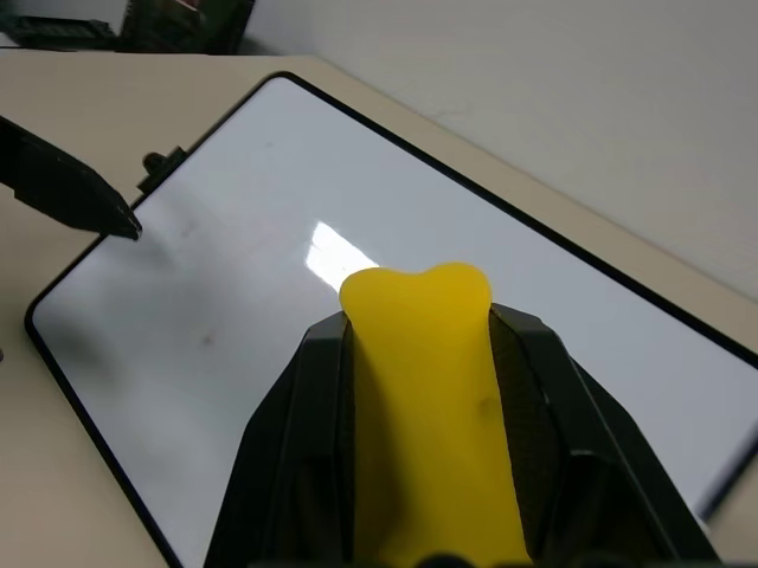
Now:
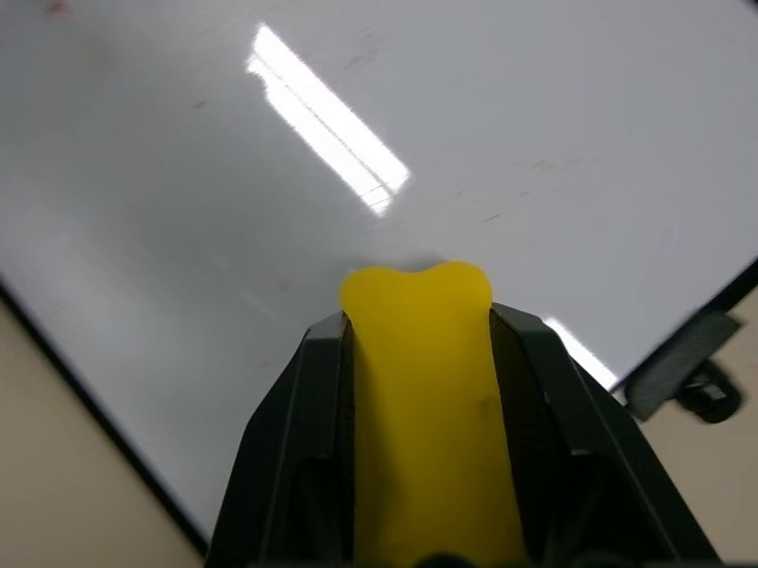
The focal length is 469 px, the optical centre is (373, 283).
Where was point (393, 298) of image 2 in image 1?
moved
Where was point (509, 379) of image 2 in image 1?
on the gripper
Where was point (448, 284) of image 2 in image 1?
moved
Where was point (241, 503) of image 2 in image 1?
on the gripper
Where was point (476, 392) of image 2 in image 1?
moved
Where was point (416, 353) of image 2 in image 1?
moved
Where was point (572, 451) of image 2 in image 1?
on the gripper
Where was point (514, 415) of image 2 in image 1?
on the gripper
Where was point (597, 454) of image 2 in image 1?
on the gripper
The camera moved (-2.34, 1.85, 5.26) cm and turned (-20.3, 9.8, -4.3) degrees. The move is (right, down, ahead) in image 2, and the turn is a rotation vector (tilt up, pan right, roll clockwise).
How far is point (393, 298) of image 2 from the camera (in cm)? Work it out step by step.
Same point in image 1: it moved, so can't triangulate
Estimated depth ≈ 9.6 cm
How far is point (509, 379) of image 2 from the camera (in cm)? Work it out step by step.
Same point in image 1: it moves with the camera, so can't triangulate
Estimated depth ≈ 8.1 cm
